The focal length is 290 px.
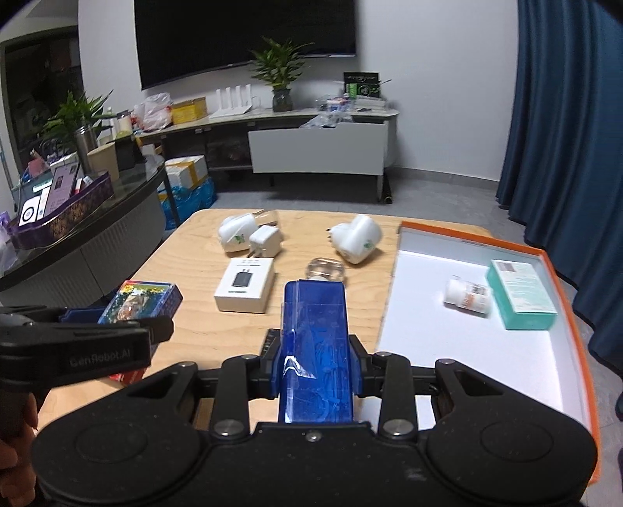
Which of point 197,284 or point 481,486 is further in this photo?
point 197,284

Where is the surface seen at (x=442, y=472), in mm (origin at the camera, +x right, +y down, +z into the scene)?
(23, 36, 40)

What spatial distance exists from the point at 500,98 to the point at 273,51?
1180 mm

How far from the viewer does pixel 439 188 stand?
1.449 metres

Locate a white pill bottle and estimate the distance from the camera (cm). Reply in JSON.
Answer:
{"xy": [469, 296], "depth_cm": 28.1}

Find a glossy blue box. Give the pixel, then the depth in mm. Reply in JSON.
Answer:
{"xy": [314, 312], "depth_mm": 125}

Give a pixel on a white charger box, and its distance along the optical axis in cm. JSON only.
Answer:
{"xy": [245, 289], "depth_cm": 31.0}

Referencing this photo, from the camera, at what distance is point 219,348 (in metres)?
0.278

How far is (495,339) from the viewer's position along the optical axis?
0.866 feet

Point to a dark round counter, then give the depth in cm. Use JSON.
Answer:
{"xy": [97, 218], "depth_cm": 43.9}

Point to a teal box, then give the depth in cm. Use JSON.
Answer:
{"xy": [522, 298], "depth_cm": 26.4}

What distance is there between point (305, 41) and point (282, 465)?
156.5cm

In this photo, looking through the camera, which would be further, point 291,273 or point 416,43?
point 416,43

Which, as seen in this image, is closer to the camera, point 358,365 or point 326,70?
point 358,365

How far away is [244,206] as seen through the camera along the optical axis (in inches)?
52.48

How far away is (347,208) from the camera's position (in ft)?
4.196

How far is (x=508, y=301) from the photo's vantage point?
27.0cm

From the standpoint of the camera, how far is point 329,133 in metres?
1.053

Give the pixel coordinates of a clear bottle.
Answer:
(325,269)

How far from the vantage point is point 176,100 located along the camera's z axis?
140.3 centimetres

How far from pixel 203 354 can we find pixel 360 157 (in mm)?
1046

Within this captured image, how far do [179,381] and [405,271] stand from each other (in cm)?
32.6

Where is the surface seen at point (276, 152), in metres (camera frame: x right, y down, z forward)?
(-0.159, -0.514, 1.143)
